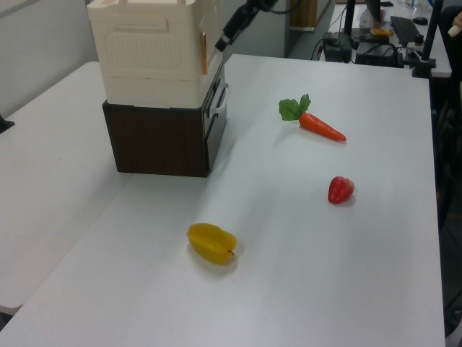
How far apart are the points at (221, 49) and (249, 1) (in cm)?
11.8
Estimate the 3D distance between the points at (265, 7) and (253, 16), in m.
0.04
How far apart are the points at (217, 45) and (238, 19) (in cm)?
8.6
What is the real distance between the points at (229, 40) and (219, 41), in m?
0.02
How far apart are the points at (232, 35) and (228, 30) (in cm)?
1.3
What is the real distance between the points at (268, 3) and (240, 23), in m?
0.07
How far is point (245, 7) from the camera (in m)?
0.93
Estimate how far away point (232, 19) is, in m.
0.92
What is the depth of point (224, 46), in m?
0.97
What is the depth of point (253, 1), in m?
0.92
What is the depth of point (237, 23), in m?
0.92
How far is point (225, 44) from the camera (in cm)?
97.0
